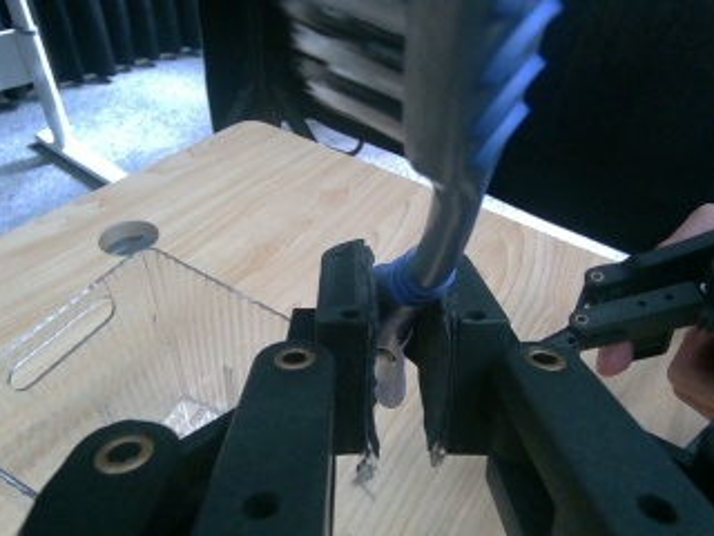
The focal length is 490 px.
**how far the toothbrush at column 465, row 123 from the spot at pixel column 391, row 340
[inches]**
2.2 inches

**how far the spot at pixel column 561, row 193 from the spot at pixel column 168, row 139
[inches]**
54.9 inches

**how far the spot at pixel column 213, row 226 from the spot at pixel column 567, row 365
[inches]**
16.0 inches

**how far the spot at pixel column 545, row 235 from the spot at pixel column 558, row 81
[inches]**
32.2 inches

